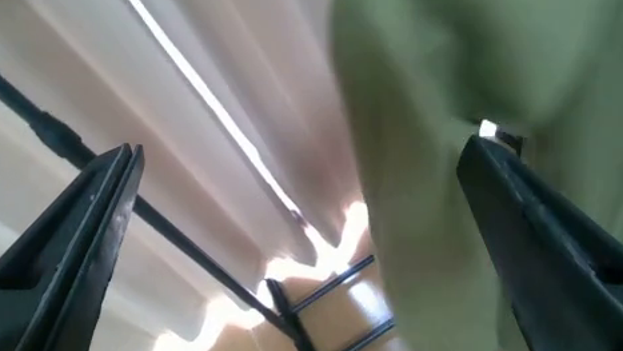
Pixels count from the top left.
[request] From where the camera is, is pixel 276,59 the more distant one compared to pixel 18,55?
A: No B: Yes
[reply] B
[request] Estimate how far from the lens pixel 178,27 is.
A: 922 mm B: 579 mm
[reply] B
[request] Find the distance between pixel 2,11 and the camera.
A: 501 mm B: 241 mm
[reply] A
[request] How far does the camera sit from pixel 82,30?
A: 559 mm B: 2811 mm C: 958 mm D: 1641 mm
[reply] A
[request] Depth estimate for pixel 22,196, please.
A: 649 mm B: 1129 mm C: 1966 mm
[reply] A
